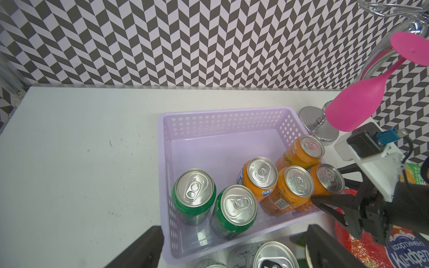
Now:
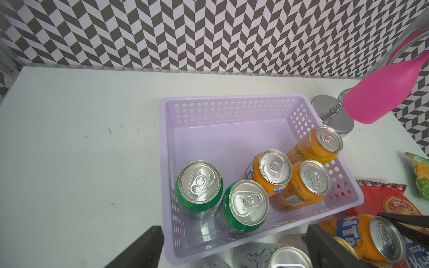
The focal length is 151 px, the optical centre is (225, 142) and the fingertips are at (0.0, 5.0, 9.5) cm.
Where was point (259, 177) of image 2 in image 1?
[248, 182]
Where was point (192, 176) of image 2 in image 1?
[187, 183]
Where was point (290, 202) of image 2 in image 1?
[279, 206]
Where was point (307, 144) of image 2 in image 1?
[293, 151]
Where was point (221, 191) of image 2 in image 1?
[214, 196]
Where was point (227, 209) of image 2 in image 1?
[219, 212]
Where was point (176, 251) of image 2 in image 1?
[173, 253]
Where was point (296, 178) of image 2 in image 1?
[281, 182]
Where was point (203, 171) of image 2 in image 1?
[197, 178]
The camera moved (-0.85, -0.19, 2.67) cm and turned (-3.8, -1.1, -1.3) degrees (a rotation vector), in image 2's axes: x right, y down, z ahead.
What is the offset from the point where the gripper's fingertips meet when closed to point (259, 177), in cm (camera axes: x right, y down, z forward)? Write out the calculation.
In image 1: (248, 182)
Lens distortion: small
Without the rotation = (248, 182) rotated by (3.8, 1.1, 1.3) degrees = (250, 172)
Disparity in x = 250 - 259 = -9 px, too small to triangulate
Depth by eye ≈ 22.2 cm
Right of the camera ≈ 4.9 cm
Down from the camera ≈ 4.9 cm
Offset = (right, down, depth) - fingertips = (4.9, 4.9, 22.2) - (0.0, 5.0, 9.5) = (4.9, -0.1, 12.7) cm
Between the fingers? no
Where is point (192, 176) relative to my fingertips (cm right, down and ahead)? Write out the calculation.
In image 1: (187, 183)
Lens distortion: small
Without the rotation = (187, 183) rotated by (3.8, 1.1, 1.3) degrees = (190, 171)
Disparity in y = 171 - 176 = -5 px, too small to triangulate
Depth by eye ≈ 19.5 cm
Right of the camera ≈ -4.3 cm
Down from the camera ≈ 4.2 cm
Offset = (right, down, depth) - fingertips = (-4.3, 4.2, 19.5) - (0.0, 5.0, 9.5) = (-4.3, -0.8, 10.0) cm
Between the fingers? no
